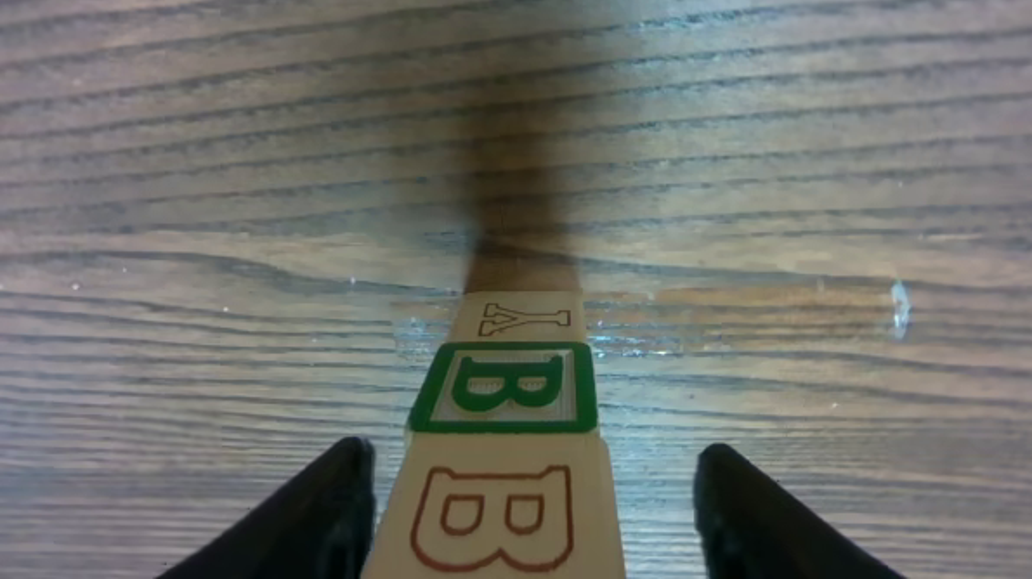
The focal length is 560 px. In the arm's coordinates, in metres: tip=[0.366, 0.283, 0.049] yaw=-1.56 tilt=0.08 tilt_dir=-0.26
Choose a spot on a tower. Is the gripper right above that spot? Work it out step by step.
Tower: at (503, 432)
Spot straight below the gripper: (546, 330)
Offset right in the picture ≈ -0.007 m
Offset up in the picture ≈ 0.013 m (measured parallel to the ground, though from here the point appears below the landing spot)
Picture right, in the arm's axes = (cos(yaw), sin(yaw)) = (cos(-1.56), sin(-1.56)) = (0.011, -1.000)
Picture up, in the arm's axes = (-sin(yaw), cos(yaw)) = (1.000, 0.011)
Move = offset right · picture right + offset up · picture up = -0.007 · (0.011, -1.000) + 0.013 · (1.000, 0.011) = (0.013, 0.007) m
Goal = tip + move = (0.366, 0.283) + (0.013, 0.007) = (0.379, 0.290) m
Length of the move = √(0.013² + 0.007²) = 0.015 m
Lined up (within 0.02 m)? 0.015 < 0.02, so yes
